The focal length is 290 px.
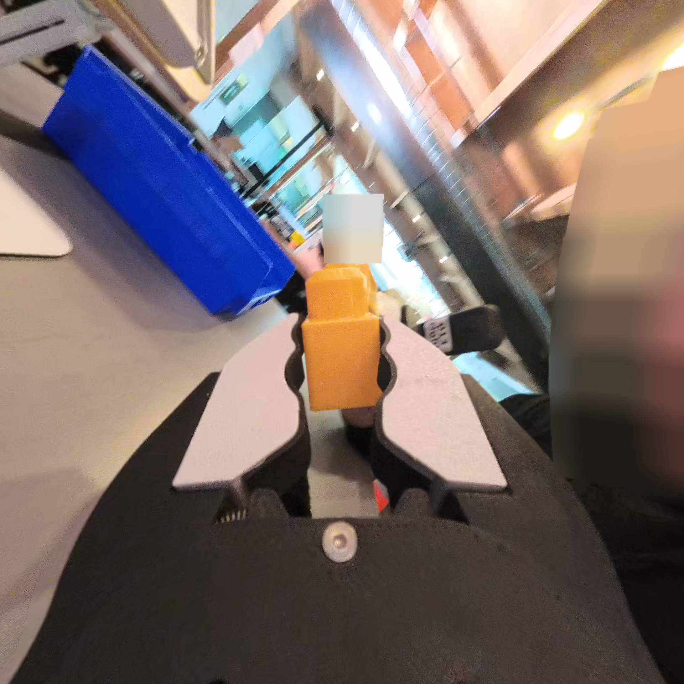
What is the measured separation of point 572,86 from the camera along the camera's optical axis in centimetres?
245.8

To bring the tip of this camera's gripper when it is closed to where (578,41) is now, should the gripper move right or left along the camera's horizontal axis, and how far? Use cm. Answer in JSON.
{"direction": "right", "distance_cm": 182.3}

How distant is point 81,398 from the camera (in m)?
0.165

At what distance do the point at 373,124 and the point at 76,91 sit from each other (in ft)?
14.556

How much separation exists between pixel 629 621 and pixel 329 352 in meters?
0.096

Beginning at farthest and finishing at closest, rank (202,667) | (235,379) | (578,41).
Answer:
(578,41)
(235,379)
(202,667)

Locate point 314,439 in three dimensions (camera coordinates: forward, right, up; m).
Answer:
(0.379, -0.036, -0.129)

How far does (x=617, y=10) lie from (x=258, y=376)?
3.460 meters

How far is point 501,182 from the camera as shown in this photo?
145.77 inches

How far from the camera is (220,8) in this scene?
15.886ft

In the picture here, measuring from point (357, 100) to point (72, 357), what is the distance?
15.592 feet

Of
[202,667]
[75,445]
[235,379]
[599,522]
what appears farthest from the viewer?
[599,522]

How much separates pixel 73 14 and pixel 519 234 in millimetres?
4733

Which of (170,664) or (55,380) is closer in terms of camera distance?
(170,664)

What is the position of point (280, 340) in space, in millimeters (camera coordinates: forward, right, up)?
(108, -23, 0)

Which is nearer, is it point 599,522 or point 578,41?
point 599,522

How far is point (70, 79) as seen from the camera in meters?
0.295

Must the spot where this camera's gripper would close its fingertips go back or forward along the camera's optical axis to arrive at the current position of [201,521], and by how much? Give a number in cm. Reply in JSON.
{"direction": "back", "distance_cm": 8.8}

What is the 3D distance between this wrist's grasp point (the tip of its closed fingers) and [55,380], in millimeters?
164

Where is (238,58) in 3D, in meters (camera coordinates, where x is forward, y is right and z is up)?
(3.444, -1.242, 3.405)

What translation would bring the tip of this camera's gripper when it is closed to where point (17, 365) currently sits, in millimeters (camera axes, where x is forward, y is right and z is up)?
(6, -168, -22)

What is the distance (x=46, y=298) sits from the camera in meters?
0.189

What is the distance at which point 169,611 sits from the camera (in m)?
0.041

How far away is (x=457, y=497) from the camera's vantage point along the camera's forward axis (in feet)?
0.196

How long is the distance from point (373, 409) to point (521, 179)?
4456 mm

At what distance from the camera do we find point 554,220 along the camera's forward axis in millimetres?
3454

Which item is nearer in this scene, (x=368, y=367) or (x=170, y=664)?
(x=170, y=664)
